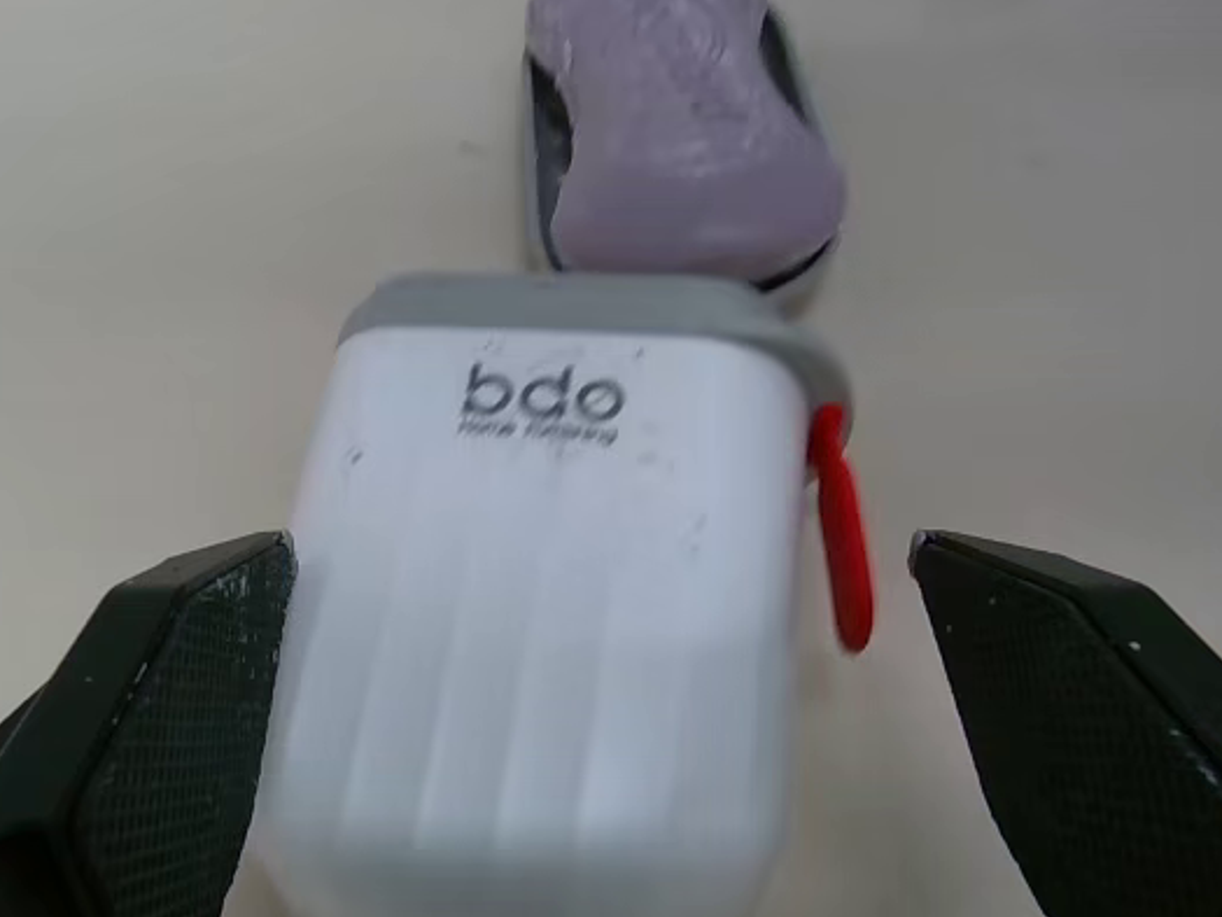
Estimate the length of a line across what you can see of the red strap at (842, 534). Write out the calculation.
Actual span ≈ 2.9 cm
Edge pixels: (822, 408), (862, 650)
Apparent span = sqrt((862 - 822)^2 + (650 - 408)^2) = 245 px
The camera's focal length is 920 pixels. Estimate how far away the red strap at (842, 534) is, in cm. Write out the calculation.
Distance = focal length * actual span / apparent span = 920 * 2.9 / 245 = 10.9 cm
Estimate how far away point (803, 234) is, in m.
0.13
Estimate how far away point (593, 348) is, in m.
0.10
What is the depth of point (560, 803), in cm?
8.0
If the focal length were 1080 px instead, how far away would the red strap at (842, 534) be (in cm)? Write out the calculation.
Distance = focal length * actual span / apparent span = 1080 * 2.9 / 245 = 12.8 cm
